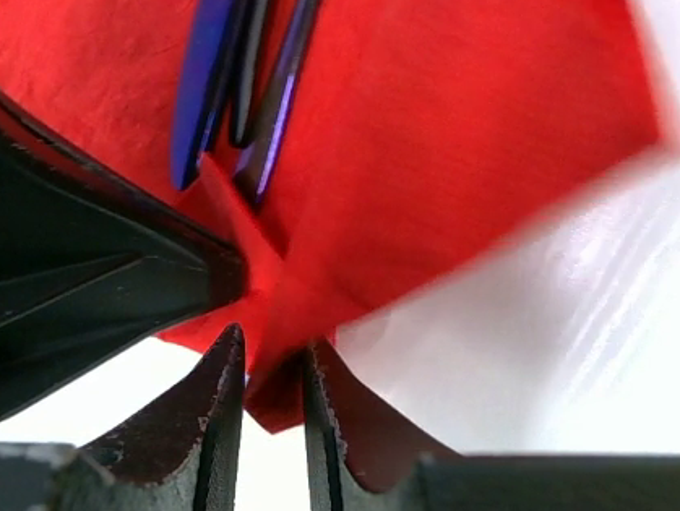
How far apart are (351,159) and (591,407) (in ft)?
0.26

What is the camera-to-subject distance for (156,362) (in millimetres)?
196

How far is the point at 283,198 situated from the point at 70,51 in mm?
94

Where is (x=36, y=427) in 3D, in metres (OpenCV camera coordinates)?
(-0.111, 0.063, 0.221)

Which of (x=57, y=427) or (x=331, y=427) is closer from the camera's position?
(x=331, y=427)

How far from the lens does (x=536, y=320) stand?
14.7 cm

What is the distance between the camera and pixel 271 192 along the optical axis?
17.4cm

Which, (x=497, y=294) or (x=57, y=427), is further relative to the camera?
(x=57, y=427)

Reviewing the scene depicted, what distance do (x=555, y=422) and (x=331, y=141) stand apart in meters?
0.08

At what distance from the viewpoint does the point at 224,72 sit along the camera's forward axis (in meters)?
0.17

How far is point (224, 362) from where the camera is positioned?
0.394 feet

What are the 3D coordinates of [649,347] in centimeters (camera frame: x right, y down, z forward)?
(6.4, 1.9, 13.8)

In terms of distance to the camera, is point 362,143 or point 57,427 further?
point 57,427

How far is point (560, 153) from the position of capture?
14.3 centimetres

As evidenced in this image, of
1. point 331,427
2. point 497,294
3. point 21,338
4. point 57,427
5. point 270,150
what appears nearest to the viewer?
point 331,427

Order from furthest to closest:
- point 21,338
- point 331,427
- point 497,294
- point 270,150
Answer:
point 270,150
point 497,294
point 21,338
point 331,427

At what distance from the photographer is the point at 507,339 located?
0.15 metres

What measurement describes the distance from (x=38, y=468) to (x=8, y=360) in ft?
0.37

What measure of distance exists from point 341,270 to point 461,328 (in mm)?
32

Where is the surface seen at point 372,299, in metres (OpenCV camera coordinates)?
(0.008, 0.011, 0.154)

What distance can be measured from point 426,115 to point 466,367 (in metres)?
0.06

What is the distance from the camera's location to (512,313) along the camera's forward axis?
149mm

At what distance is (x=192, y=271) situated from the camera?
0.494 ft
